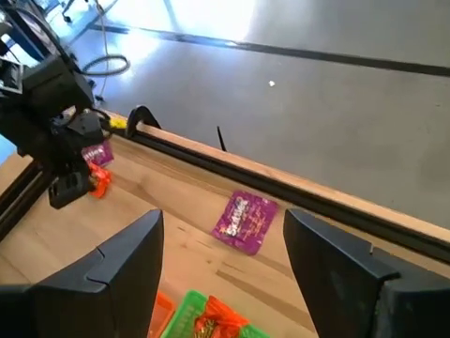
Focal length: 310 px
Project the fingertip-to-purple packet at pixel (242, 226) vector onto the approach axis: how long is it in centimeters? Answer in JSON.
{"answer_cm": 29.0}
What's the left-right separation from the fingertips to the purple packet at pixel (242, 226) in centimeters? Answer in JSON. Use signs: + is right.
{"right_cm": 4.7}
